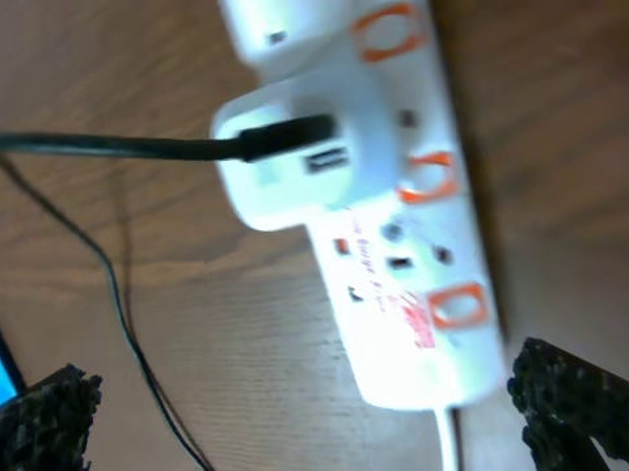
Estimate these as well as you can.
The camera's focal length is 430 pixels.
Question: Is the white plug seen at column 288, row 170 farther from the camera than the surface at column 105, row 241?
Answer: no

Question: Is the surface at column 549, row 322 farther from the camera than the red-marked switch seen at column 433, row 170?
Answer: yes

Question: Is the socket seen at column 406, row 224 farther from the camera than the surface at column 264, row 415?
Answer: no

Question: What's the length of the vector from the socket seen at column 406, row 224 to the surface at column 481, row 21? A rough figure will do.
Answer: 8 centimetres

